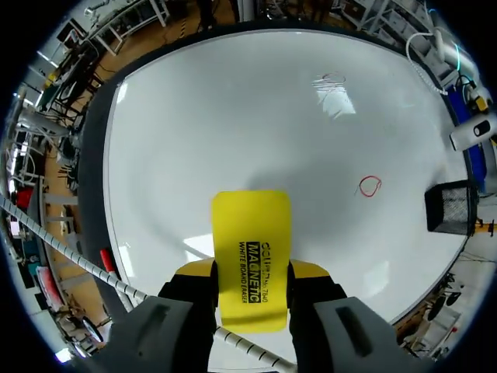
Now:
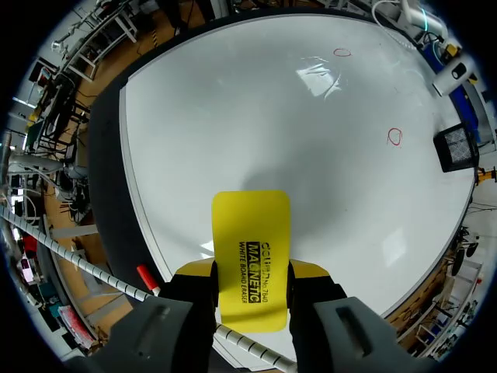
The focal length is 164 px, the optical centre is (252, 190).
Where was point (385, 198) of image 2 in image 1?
[331, 255]
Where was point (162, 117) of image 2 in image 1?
[136, 129]
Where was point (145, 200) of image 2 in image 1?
[112, 200]
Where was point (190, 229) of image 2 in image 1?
[137, 234]
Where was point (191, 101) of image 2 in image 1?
[159, 118]
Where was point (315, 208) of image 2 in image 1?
hidden
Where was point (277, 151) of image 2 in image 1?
[215, 185]
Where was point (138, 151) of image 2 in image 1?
[114, 155]
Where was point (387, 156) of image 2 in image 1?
[350, 209]
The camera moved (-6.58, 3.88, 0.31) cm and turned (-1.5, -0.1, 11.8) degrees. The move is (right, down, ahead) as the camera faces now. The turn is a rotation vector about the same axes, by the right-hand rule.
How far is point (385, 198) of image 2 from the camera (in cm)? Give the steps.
Same point in image 1: (331, 255)
Lens distortion: too large to triangulate
Depth by eye: about 15.4 cm
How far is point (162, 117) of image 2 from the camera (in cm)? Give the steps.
Same point in image 1: (136, 129)
Lens distortion: too large to triangulate
Depth by eye: about 17.9 cm
